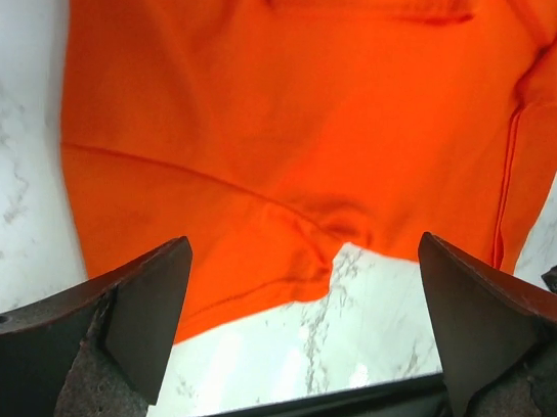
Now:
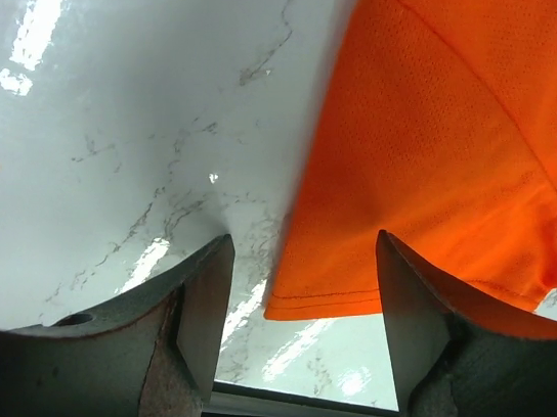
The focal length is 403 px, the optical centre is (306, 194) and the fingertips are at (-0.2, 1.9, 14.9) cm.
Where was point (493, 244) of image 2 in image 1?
[265, 252]
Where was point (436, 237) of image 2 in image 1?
[216, 263]
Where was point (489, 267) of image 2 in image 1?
[278, 267]
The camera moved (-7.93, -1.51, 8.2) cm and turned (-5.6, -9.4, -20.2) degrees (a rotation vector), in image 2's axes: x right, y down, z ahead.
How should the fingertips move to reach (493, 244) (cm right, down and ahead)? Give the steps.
Same point in image 1: (265, 252)
Lens distortion: small
Without the rotation = (265, 252) rotated by (5.6, 9.4, 20.2) degrees = (320, 207)
Parallax in x = 320 - 493 = -173 px
Pixels from centre = 320 - 306 = 14 px
Depth = (focal length * move right - pixels from centre * move ahead) / parallax = (403 * (-7.93) - 14 * 8.2) / (-173) = (-3195.79 - 114.8) / (-173) = -3310.59 / (-173) = 19.1 cm
Right of the camera = (x - centre x) * depth / focal length = (493 - 306) * 19.1 / 403 = 8.9 cm
Down from the camera = (y - centre y) * depth / focal length = (244 - 194) * 19.1 / 403 = 2.4 cm
Offset = (right, down, depth) - fingertips = (8.9, 2.4, 19.1) - (-0.2, 1.9, 14.9) = (9.1, 0.5, 4.2) cm
Between the fingers? no
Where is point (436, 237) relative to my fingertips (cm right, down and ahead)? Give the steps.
Same point in image 1: (216, 263)
Lens distortion: small
Without the rotation = (216, 263) rotated by (5.6, 9.4, 20.2) degrees = (272, 200)
Parallax in x = 272 - 436 = -164 px
Pixels from centre = 272 - 306 = -34 px
Depth = (focal length * move right - pixels from centre * move ahead) / parallax = (403 * (-7.93) - (-34) * 8.2) / (-164) = (-3195.79 - (-278.8)) / (-164) = -2916.99 / (-164) = 17.8 cm
Right of the camera = (x - centre x) * depth / focal length = (436 - 306) * 17.8 / 403 = 5.7 cm
Down from the camera = (y - centre y) * depth / focal length = (237 - 194) * 17.8 / 403 = 1.9 cm
Offset = (right, down, depth) - fingertips = (5.7, 1.9, 17.8) - (-0.2, 1.9, 14.9) = (5.9, 0.0, 2.9) cm
Between the fingers? no
